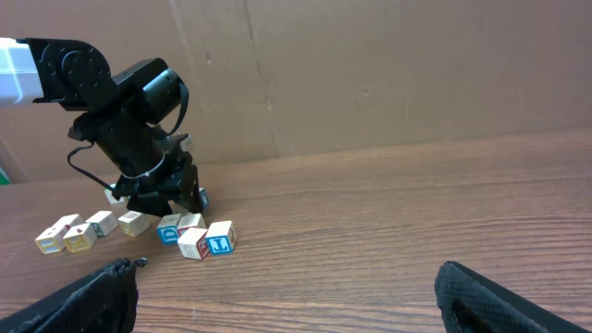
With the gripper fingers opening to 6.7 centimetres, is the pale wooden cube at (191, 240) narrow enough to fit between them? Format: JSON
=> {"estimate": true}
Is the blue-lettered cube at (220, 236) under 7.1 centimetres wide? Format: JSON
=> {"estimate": true}
